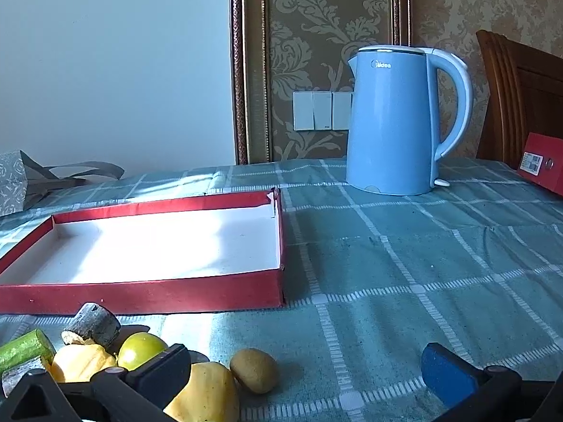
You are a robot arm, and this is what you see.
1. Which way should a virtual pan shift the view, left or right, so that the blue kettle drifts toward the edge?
Left
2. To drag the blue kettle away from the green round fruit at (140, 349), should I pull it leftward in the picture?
No
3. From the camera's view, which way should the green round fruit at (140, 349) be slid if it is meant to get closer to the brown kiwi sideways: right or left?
Right
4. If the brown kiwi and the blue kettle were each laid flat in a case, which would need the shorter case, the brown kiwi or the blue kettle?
The brown kiwi
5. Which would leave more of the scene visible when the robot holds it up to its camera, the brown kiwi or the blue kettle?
The brown kiwi
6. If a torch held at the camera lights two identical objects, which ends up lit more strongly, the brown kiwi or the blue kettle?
The brown kiwi
